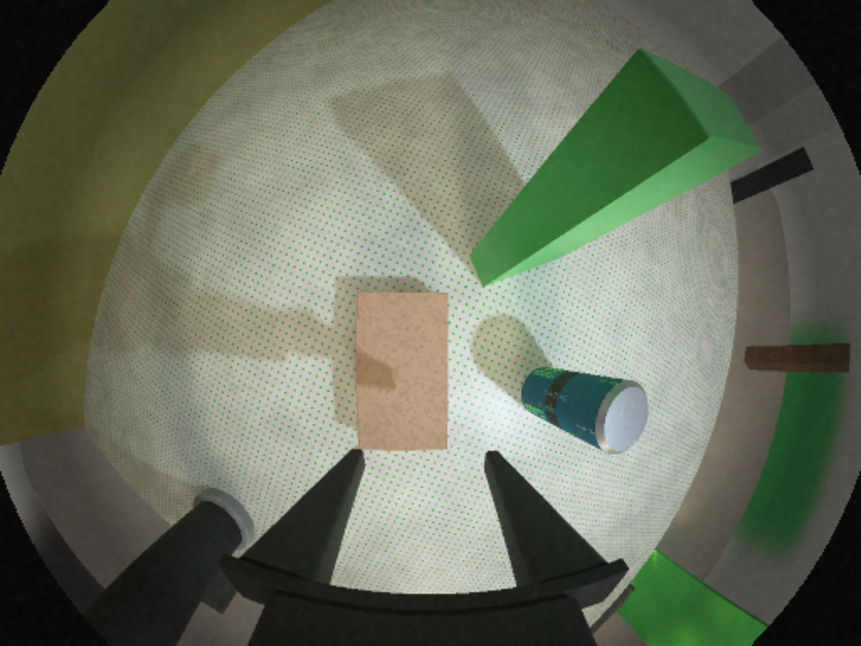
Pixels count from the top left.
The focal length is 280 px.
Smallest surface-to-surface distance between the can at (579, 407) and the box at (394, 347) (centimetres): 8
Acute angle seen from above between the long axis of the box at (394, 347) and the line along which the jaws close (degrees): 89
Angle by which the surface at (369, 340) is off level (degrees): 0
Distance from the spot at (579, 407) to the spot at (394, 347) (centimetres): 15
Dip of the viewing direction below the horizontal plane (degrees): 83
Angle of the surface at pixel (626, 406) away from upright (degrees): 90
